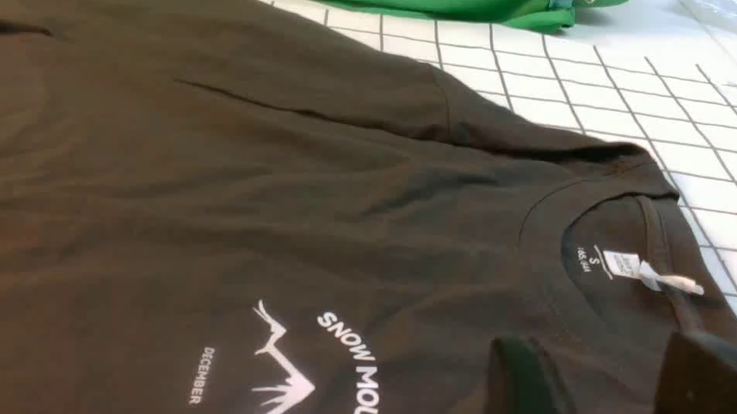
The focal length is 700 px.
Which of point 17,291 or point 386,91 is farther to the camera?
point 386,91

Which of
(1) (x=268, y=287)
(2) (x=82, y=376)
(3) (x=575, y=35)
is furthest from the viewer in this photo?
(3) (x=575, y=35)

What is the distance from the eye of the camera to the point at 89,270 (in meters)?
0.314

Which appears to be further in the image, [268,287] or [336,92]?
[336,92]

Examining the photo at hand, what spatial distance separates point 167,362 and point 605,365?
0.619 ft

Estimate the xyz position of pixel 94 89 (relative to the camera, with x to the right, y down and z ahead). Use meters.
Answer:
(-0.172, -0.074, 0.437)

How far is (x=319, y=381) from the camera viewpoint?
286 millimetres

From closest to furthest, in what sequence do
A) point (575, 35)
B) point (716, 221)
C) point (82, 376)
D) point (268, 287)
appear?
point (82, 376) < point (268, 287) < point (716, 221) < point (575, 35)

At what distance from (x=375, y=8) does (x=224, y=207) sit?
0.338 meters

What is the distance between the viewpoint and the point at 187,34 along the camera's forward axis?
0.511 m

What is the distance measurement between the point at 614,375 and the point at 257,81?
293mm

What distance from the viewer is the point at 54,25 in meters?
0.496

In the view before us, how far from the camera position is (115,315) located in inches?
11.64

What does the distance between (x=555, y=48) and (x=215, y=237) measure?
0.390 metres

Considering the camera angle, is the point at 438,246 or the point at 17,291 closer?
the point at 17,291

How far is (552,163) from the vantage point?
444mm

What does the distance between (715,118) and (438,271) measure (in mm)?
313

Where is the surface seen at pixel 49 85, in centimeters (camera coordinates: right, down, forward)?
(-19.9, -7.6, 43.3)

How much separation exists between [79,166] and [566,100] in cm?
34.8

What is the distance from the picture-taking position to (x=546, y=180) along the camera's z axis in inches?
16.94

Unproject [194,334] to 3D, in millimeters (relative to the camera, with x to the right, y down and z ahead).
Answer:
(-74, 54, 295)

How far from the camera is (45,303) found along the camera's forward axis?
0.295m

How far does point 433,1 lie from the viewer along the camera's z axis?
635 millimetres
